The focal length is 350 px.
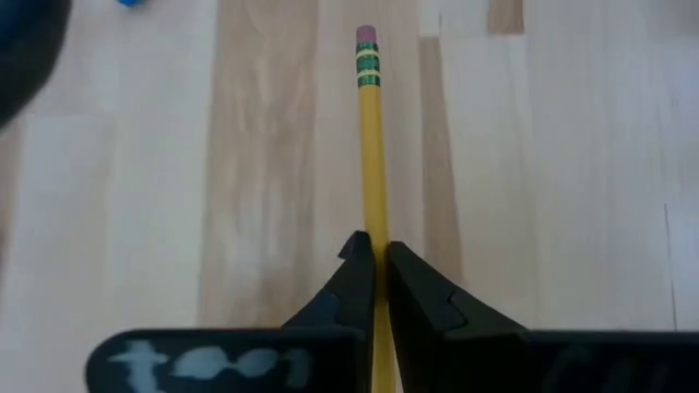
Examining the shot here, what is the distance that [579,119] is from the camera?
0.453 ft

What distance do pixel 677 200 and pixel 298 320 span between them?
0.491 ft

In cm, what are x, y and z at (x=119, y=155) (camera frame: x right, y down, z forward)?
(-10.1, -1.9, 15.2)

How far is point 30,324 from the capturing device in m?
0.145

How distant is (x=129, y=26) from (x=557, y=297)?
215 mm

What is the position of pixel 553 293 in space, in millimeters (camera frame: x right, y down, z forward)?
(75, 34, 130)

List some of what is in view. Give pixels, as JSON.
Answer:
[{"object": "pencil", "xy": [371, 175]}]

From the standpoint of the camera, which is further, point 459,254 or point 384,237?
point 459,254

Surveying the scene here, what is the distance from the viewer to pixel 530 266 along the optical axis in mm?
132

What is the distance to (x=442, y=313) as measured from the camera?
0.064 meters

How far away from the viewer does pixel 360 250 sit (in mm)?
98

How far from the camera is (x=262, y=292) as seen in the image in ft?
0.457

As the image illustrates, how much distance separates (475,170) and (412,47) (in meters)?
0.058

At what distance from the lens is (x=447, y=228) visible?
137mm

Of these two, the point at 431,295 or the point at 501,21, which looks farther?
the point at 501,21

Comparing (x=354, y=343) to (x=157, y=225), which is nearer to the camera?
(x=354, y=343)

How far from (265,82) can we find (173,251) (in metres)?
0.081

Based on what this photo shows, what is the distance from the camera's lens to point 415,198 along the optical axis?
13.9 centimetres
